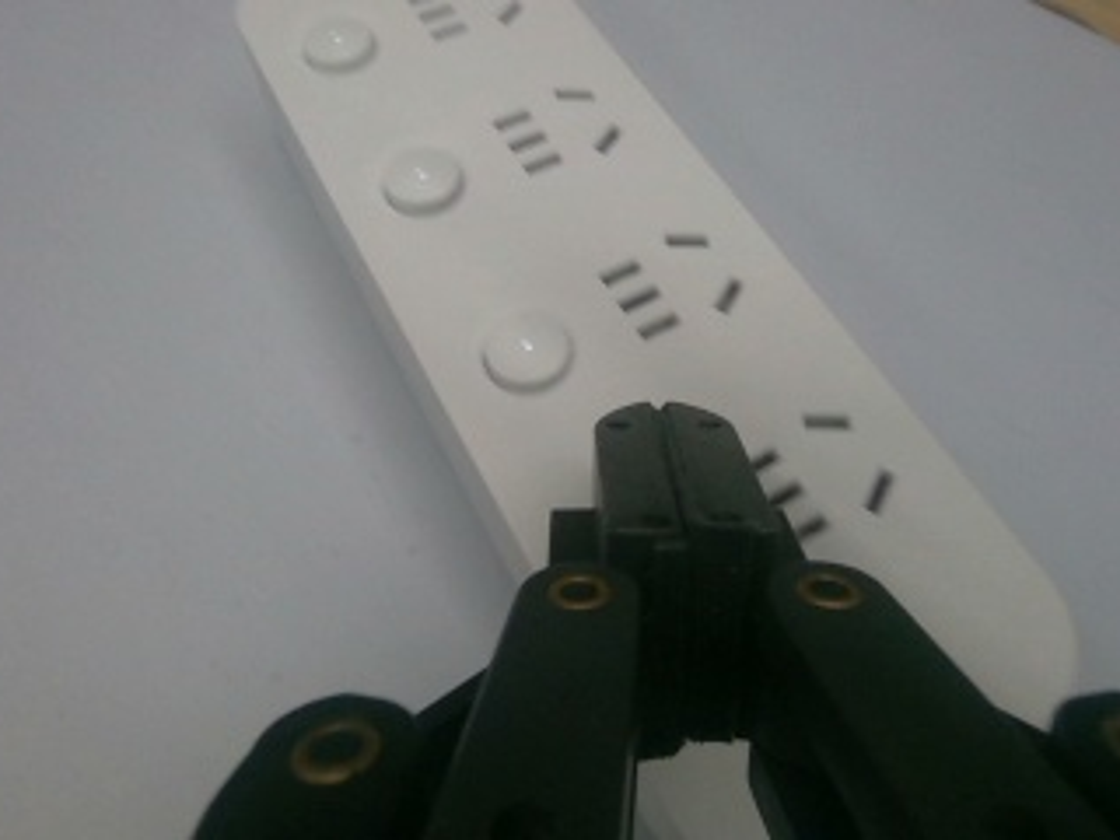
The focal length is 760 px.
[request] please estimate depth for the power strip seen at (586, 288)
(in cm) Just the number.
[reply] 13.3
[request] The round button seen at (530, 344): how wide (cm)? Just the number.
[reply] 1.4
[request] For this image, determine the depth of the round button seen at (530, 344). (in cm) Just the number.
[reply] 12.7
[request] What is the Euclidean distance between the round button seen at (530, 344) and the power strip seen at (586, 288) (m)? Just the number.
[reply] 0.015
